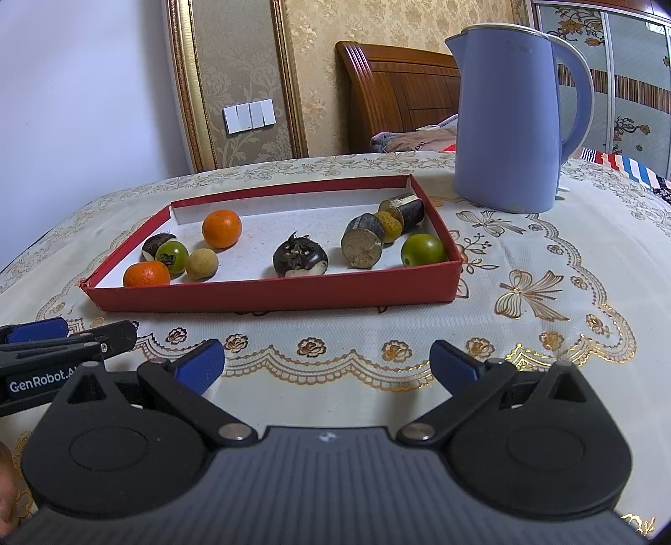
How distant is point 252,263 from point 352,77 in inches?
41.54

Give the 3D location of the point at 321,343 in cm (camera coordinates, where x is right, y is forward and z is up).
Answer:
(-0.4, 19.2, -4.8)

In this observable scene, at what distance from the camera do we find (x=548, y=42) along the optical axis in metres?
0.220

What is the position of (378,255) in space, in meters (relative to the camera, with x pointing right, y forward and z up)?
(0.040, 0.244, 0.009)

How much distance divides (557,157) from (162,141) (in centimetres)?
103.2

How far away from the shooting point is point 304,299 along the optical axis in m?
0.211

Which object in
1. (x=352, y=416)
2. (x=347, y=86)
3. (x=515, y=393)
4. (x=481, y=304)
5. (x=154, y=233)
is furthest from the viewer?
(x=347, y=86)

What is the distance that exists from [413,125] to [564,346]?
127.7cm

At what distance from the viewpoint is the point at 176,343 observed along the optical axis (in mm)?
204

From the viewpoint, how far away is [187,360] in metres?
0.096

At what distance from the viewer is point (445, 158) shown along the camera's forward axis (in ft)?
1.728

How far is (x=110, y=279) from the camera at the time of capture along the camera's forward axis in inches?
10.25

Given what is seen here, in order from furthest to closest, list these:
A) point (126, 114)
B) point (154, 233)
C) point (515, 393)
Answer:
point (126, 114), point (154, 233), point (515, 393)

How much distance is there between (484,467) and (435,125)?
4.947ft

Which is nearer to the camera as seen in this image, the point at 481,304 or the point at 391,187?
the point at 481,304

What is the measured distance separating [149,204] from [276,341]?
1.540 feet

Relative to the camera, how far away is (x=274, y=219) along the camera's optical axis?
35.6 cm

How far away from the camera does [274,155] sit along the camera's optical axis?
1.021 metres

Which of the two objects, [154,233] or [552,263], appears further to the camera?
[154,233]

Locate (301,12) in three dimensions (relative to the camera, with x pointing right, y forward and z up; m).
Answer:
(-0.097, 0.874, 0.946)

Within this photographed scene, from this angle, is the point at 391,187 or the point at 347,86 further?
the point at 347,86

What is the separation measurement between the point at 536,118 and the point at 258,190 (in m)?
0.343

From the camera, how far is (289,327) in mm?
207
